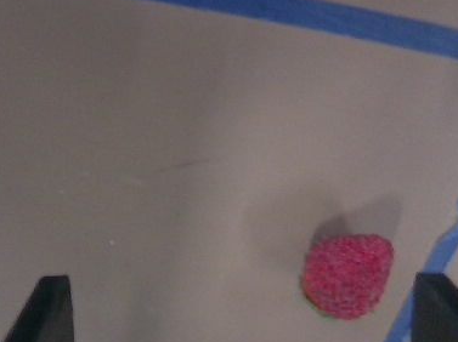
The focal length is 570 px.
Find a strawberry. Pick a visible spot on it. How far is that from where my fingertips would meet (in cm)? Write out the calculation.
Where the fingertips would meet: pixel (239, 291), depth ≈ 15.9 cm
Strawberry: pixel (348, 267), depth ≈ 20.0 cm
Ahead = object depth − fingertip depth = 20.0 − 15.9 = 4.1 cm
Right of the fingertips ≈ 4.1 cm
Down from the fingertips ≈ 0.2 cm
Straight-line distance = √(ahead² + right² + down²) = √(4.1² + 4.1² + 0.2²) = 5.8 cm
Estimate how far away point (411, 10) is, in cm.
18.1
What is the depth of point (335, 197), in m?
0.215
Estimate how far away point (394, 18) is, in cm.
18.2
